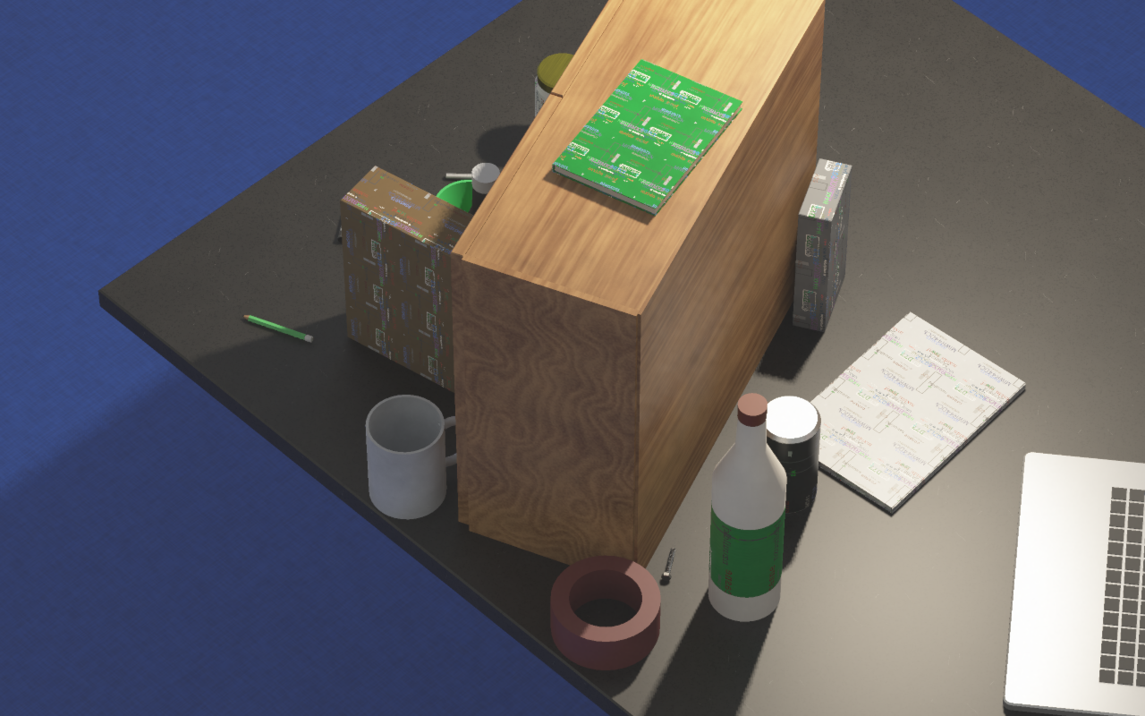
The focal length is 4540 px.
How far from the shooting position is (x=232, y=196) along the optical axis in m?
6.417

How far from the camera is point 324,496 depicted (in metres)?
6.051

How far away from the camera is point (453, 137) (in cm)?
520.4

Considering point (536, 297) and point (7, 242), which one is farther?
point (7, 242)

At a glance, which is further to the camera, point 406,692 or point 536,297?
point 406,692

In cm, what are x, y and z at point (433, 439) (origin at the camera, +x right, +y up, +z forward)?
(-14.8, -8.7, 483.4)

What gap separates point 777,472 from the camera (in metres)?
4.600

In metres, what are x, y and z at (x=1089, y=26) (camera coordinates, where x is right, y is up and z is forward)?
(0.757, 0.485, 6.645)

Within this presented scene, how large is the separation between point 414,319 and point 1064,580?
2.469ft

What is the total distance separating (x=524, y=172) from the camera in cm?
458.1

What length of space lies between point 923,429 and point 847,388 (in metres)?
0.098

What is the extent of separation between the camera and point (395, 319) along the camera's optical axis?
492.0 centimetres

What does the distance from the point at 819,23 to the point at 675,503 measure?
529 mm

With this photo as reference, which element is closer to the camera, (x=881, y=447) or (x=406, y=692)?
(x=881, y=447)

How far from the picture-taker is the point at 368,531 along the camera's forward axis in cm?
601.0

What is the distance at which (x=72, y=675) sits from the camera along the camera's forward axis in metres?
5.851

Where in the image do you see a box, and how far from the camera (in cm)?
[401, 272], 485.5 cm

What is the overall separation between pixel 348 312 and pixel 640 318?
23.55 inches
